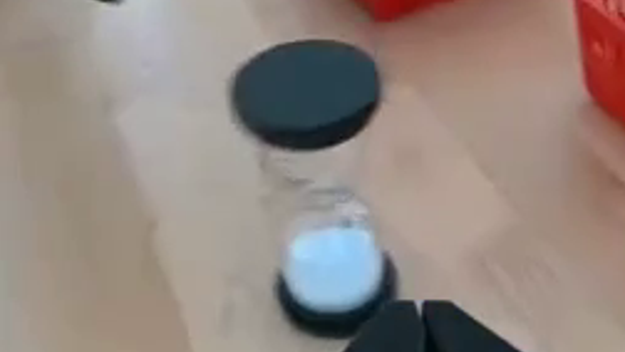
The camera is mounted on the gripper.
Estimate the black round lid located at (303,90)'s real width, not how big it looks in the image. Use a full sentence.
Width-wise, the black round lid located at (303,90) comes in at 0.043m.

